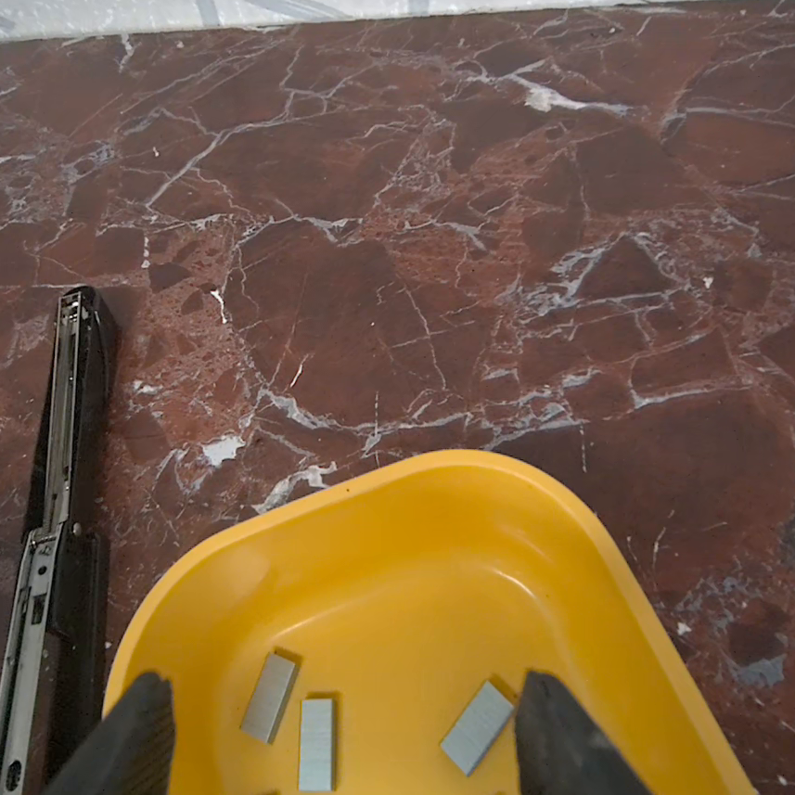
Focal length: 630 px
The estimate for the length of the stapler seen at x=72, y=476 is 21.9 centimeters.
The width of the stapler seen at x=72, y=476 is 3.7 centimeters.
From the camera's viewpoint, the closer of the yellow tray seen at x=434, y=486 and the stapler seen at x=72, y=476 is the yellow tray.
